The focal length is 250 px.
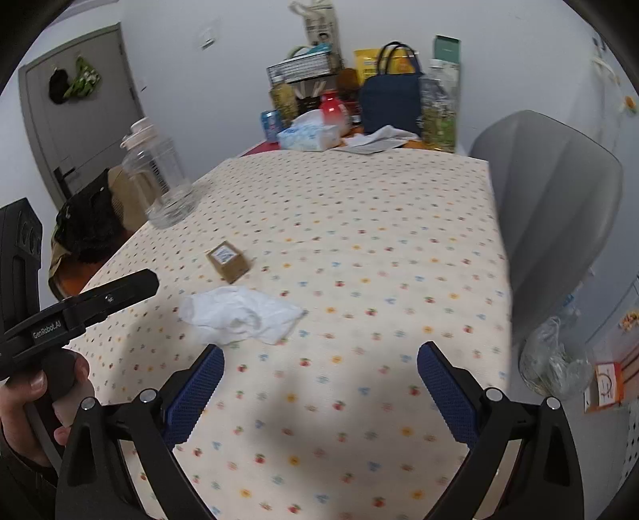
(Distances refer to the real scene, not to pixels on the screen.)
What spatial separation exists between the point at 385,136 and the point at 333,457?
2.140 feet

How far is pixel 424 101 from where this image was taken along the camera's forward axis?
1.371 feet

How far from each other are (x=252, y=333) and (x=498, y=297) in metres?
0.243

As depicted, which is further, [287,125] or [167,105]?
[167,105]

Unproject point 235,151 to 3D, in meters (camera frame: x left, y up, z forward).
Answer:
(0.459, 0.671, 1.169)

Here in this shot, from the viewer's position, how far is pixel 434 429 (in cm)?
13.4

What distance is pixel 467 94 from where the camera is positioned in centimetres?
59.4

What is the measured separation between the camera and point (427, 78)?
37.1 cm

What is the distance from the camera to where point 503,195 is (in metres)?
0.506

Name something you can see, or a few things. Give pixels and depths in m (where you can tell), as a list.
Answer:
- box (229,262): 0.258 m
- grey chair (559,208)
- tissue (240,316): 0.227 m
- clear trash bag (553,362)
- tablecloth (360,240): 0.286 m

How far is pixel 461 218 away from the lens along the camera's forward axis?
0.289 m

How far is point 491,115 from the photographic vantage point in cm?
60.5

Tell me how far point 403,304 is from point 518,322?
44.4 cm

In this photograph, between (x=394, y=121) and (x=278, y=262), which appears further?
(x=394, y=121)

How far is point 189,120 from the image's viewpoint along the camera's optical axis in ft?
3.621

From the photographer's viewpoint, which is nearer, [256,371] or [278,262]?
[256,371]

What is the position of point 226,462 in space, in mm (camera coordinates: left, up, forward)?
(71, -143, 136)

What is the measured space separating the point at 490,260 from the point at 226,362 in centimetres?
29.6
